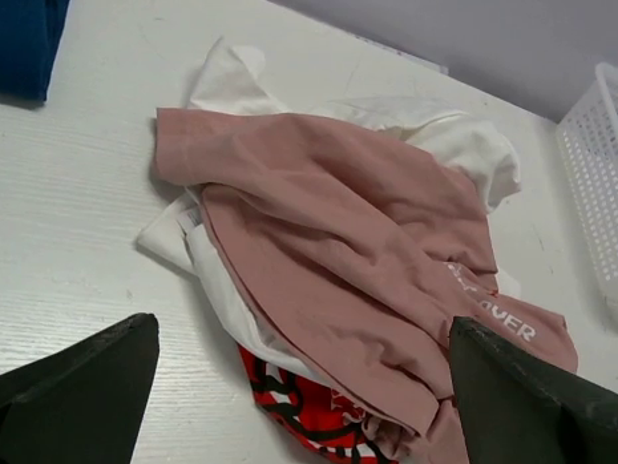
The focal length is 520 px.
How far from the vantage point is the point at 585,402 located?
3.20 inches

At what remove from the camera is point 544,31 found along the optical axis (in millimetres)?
684

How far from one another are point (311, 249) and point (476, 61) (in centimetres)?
47.2

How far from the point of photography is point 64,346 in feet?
1.114

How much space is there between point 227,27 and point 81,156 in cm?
22.1

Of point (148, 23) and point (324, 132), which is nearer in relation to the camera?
point (324, 132)

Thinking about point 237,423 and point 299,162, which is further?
point 299,162

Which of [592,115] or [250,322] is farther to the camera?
[592,115]

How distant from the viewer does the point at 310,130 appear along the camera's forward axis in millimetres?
429

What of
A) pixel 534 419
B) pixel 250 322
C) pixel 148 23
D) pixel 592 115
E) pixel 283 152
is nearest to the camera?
pixel 534 419

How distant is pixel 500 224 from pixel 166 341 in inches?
17.03

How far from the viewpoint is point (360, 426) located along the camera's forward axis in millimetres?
370

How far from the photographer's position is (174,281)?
0.395 meters

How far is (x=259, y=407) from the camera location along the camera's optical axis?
1.262ft

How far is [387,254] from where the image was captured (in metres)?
0.418

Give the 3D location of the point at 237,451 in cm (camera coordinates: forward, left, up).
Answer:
(36.3, 5.1, -15.7)

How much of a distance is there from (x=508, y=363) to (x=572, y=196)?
73.1 centimetres

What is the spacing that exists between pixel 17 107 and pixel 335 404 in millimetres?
321

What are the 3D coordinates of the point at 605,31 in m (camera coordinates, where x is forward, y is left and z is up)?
(0.689, -0.389, 0.263)

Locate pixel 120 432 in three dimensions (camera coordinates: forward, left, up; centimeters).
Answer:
(12.1, 4.5, -4.8)

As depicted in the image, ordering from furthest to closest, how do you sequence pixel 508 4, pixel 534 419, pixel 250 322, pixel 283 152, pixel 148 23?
pixel 508 4
pixel 148 23
pixel 283 152
pixel 250 322
pixel 534 419

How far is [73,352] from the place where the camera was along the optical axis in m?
0.110

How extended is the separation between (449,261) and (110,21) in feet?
1.221
